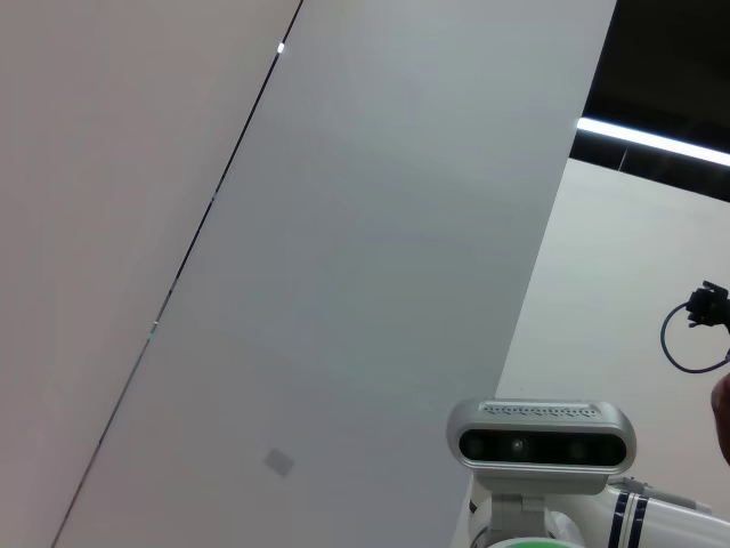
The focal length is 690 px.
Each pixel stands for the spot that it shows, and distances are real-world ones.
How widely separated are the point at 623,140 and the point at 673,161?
0.894ft

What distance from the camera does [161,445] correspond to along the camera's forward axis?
77.3 cm

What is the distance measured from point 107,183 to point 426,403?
1.317ft

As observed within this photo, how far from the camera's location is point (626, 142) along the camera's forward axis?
3.660 meters

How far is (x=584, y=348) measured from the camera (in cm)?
305.7

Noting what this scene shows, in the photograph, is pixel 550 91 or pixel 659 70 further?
pixel 659 70

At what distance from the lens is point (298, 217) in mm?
848

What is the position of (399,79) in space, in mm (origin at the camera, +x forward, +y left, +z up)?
(897, -55, 254)

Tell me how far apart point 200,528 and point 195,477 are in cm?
5.2

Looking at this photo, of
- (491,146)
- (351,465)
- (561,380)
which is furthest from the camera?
(561,380)

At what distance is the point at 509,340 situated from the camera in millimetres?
789

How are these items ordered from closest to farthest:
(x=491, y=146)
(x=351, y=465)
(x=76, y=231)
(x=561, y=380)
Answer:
(x=76, y=231), (x=351, y=465), (x=491, y=146), (x=561, y=380)

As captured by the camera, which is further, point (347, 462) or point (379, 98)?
point (379, 98)

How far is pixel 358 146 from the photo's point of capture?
2.861 feet

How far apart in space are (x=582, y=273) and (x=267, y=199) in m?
2.572

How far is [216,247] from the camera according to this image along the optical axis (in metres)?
0.842

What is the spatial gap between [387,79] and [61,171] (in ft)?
1.495

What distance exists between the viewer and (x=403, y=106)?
88.5 cm

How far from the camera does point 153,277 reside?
78.1 cm

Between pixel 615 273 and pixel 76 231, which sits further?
pixel 615 273

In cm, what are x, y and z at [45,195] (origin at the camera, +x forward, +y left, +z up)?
(57.5, 25.6, 6.6)

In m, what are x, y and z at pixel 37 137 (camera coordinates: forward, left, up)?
(0.548, 0.250, 0.109)

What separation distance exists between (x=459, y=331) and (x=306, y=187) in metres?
0.258
